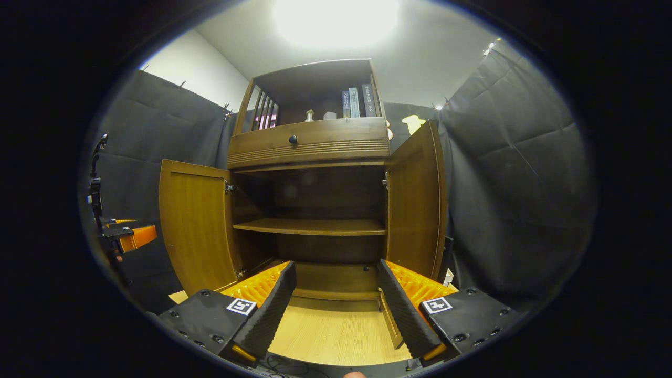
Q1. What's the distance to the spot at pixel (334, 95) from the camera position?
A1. 83.4 centimetres.

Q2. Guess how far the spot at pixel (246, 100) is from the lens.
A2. 57.6 centimetres.

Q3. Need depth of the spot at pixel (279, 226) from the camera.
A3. 56.0 centimetres.

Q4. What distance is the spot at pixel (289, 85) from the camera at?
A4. 71.3 centimetres.

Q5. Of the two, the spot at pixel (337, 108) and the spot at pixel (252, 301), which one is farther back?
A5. The spot at pixel (337, 108).

